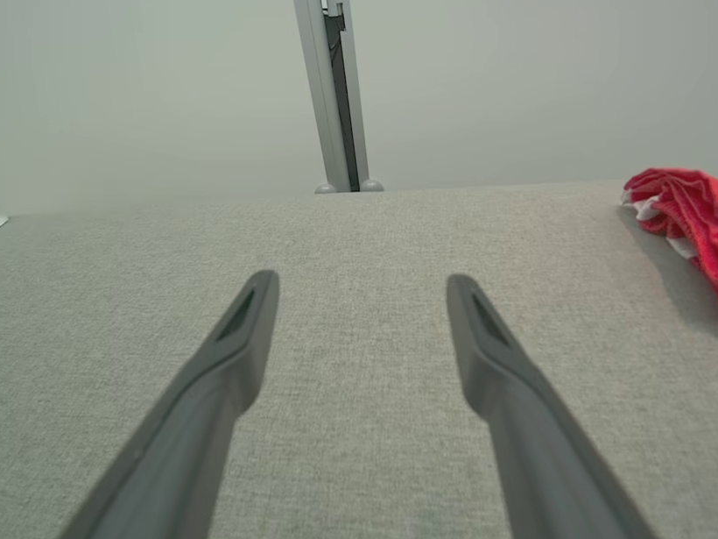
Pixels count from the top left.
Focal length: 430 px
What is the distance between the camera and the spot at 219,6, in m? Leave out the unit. 0.582
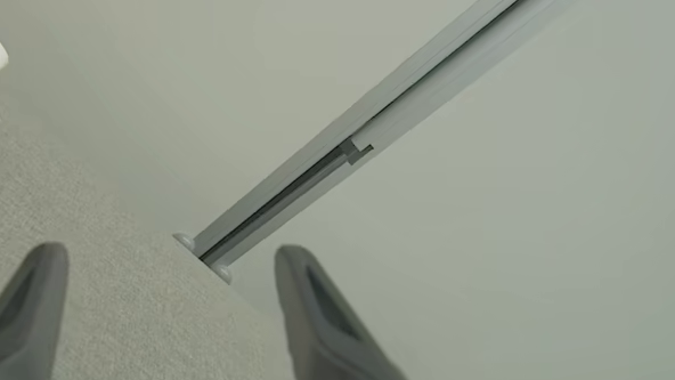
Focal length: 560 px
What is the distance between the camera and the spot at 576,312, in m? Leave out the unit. 0.917
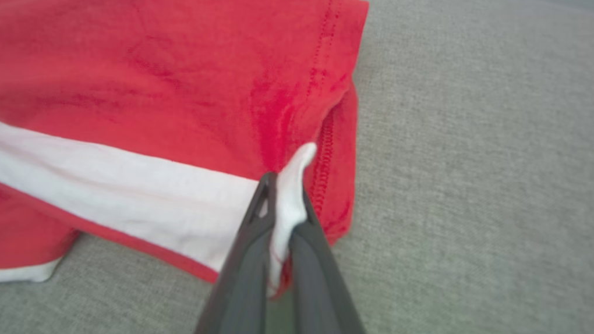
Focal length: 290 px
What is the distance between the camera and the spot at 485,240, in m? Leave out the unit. 0.103
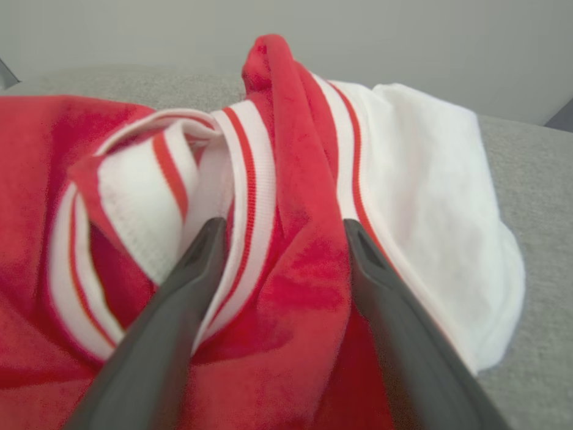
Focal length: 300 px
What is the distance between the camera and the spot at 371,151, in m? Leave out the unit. 0.117
